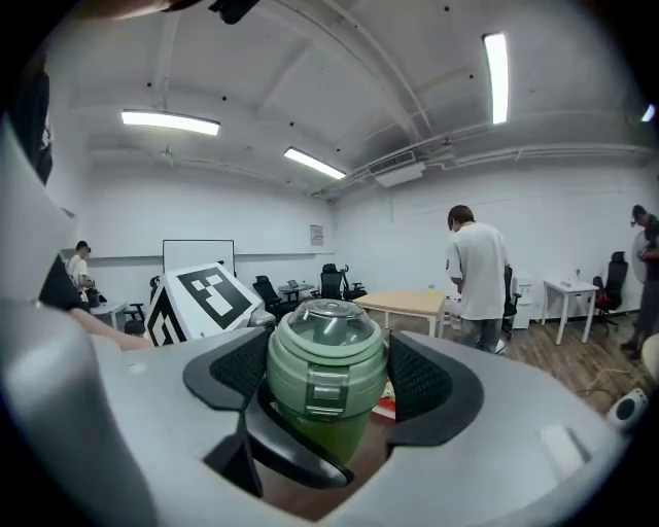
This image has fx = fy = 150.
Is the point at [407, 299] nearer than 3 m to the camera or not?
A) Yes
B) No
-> A) Yes
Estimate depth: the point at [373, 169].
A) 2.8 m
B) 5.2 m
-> A) 2.8 m
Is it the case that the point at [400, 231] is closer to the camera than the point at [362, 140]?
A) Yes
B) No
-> B) No
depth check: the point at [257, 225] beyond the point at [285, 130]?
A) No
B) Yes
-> B) Yes
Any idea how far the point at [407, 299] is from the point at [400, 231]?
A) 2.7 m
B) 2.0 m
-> B) 2.0 m
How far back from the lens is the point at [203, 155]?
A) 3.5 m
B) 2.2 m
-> B) 2.2 m
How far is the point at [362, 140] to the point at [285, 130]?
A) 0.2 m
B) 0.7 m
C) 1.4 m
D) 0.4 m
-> C) 1.4 m
